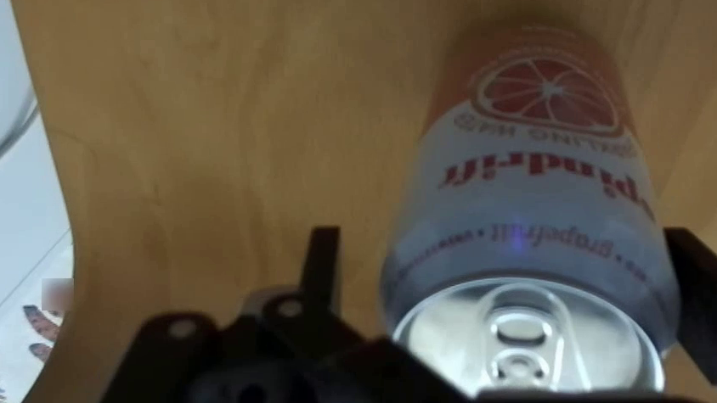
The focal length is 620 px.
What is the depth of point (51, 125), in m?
0.259
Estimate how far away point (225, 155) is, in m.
0.263
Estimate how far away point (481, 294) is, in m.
0.129
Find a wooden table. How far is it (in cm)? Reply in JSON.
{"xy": [235, 88], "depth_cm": 24.4}
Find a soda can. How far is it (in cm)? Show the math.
Location: (524, 216)
Opposite edges: (402, 209), (651, 206)
Span in the image = sqrt((651 - 402)**2 + (209 - 206)**2) = 249 px
Physical span ~ 5.6 cm
Depth = focal length * physical span / span in the image = 620 * 5.6 / 249 = 13.9 cm
